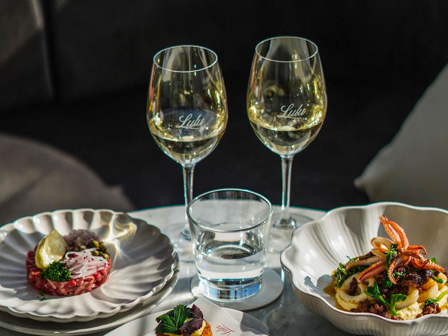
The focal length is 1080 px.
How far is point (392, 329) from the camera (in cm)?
93.3
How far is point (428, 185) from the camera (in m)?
1.484
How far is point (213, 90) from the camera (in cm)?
106.1
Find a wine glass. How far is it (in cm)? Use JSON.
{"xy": [187, 115], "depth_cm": 106.6}
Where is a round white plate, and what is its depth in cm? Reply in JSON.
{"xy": [108, 299], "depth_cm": 104.2}
